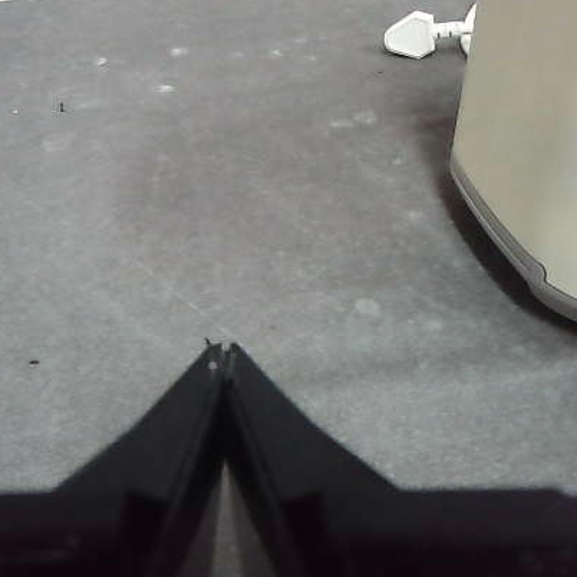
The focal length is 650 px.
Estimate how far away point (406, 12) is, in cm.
57.1
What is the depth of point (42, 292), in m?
0.307
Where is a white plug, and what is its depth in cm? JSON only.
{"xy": [411, 38], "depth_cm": 49.0}
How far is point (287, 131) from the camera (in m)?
0.418
